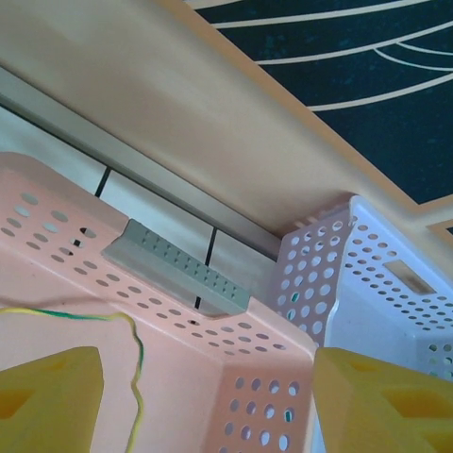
Question: In this picture, how far from the camera is the grey clip?
Answer: 7.3 inches

Question: How far sideways must you move the gripper to be aligned with the grey clip?
Answer: Left 0.6 inches

